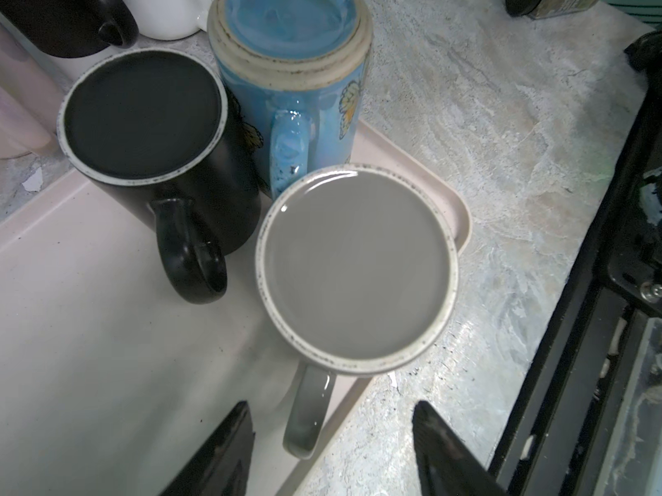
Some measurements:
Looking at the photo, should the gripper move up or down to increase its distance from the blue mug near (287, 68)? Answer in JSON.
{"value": "down"}
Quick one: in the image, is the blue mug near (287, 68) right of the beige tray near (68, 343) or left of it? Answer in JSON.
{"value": "right"}
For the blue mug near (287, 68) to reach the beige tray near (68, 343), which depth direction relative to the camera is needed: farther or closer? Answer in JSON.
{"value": "farther"}
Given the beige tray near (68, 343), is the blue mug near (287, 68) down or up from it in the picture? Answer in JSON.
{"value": "up"}
